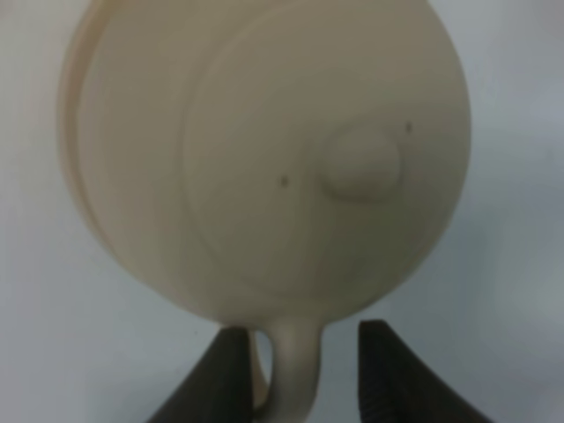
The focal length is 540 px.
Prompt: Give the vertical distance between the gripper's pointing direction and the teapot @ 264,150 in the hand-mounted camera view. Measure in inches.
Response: 1.6 up

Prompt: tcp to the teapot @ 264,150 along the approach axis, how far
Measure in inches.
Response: 0.6

